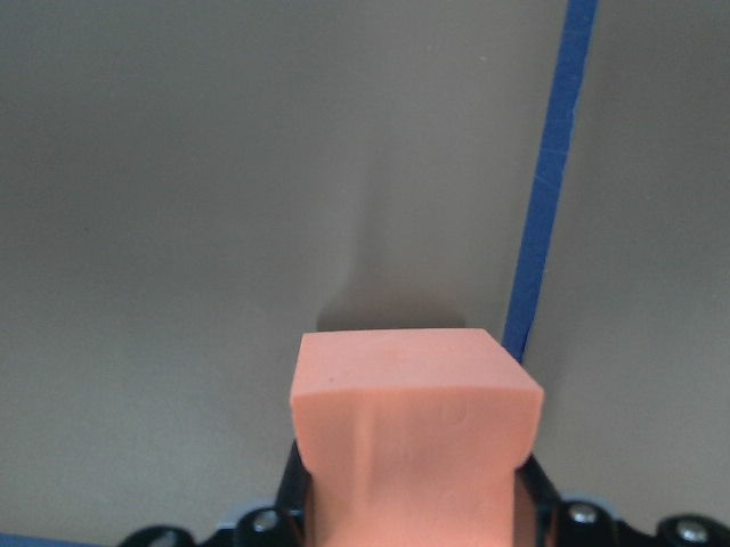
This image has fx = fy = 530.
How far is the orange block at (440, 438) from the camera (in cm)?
13.2
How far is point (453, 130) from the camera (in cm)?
17.9
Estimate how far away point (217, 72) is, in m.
0.18
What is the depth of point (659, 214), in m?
0.18
